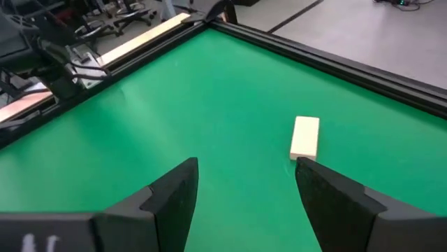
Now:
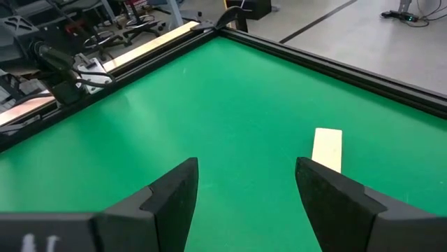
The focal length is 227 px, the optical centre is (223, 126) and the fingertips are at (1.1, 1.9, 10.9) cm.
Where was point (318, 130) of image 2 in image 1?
[298, 119]
